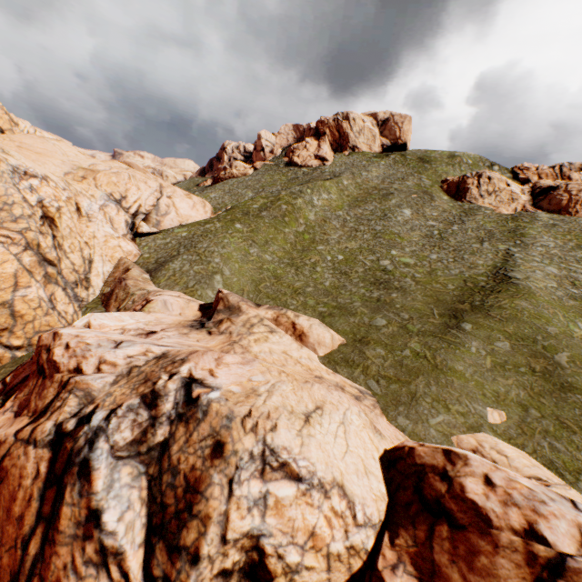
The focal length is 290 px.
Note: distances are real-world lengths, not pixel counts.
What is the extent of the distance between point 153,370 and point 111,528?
502 centimetres

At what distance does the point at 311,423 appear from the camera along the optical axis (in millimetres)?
10523

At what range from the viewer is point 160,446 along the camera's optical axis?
33.3ft

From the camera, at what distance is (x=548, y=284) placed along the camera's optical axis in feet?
89.7

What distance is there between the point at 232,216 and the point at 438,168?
53596 millimetres

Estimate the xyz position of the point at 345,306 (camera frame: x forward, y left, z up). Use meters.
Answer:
(28.30, -5.26, -1.46)

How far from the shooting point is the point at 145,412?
34.2 ft

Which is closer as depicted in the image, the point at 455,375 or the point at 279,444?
the point at 279,444

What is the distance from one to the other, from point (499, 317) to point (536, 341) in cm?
307

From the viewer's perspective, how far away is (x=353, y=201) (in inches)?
2111

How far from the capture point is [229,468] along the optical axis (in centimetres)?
887

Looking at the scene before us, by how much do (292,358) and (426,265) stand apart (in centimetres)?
2358

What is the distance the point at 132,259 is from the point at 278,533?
32.8m

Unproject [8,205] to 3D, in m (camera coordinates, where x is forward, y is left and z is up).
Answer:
(21.05, 20.42, 6.15)

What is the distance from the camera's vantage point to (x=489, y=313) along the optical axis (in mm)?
24359

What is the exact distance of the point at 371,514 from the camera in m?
9.51

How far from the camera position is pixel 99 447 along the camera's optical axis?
31.0 feet

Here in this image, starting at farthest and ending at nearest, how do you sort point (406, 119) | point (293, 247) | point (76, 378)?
point (406, 119) > point (293, 247) > point (76, 378)

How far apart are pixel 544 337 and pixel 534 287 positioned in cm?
751

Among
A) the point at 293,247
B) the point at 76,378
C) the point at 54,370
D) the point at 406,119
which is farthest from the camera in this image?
the point at 406,119

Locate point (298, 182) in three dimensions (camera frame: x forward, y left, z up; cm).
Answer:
(6838, -182, 2553)

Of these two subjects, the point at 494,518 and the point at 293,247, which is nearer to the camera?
the point at 494,518
